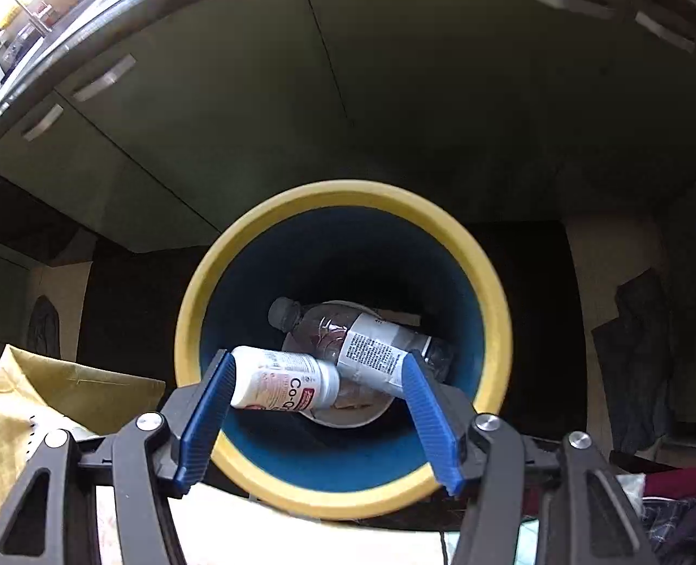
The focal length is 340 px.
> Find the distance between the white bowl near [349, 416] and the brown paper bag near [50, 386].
35.9 cm
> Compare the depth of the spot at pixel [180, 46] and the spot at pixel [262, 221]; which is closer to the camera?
the spot at pixel [262, 221]
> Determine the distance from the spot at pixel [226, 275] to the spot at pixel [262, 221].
5.1 cm
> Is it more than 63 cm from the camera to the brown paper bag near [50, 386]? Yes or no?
no
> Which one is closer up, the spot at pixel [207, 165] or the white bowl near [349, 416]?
the white bowl near [349, 416]
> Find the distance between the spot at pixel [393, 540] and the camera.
15.4 cm
